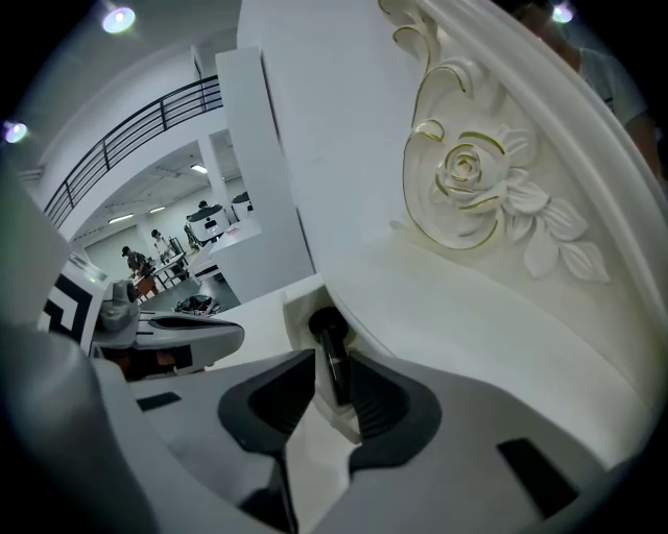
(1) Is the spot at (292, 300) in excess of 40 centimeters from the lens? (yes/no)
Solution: No
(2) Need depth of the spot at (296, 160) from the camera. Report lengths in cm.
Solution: 58.8 centimeters
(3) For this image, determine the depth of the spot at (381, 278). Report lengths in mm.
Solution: 159 millimeters
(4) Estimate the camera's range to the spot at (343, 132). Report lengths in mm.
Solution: 266 millimeters
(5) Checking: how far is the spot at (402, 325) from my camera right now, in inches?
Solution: 4.2 inches
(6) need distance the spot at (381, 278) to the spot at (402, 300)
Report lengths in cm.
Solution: 3.7 centimeters
